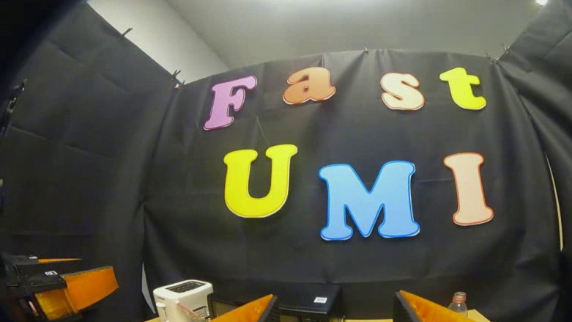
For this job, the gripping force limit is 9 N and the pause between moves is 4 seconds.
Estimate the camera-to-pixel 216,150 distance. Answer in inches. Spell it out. forty inches
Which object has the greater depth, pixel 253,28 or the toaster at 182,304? pixel 253,28
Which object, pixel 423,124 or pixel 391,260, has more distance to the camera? pixel 423,124
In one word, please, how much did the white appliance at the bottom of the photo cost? Unknown
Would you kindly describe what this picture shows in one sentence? Large colourful letters spelling "Fast UMI" hang on a black curtain, with a white appliance, a dark object with a white label, a bottle top and orange gripper fingers visible along the bottom.
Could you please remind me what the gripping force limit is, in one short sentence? The gripping force limit is 9 N.
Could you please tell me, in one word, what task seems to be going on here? Unclear
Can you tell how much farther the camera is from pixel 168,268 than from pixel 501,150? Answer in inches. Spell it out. ten inches
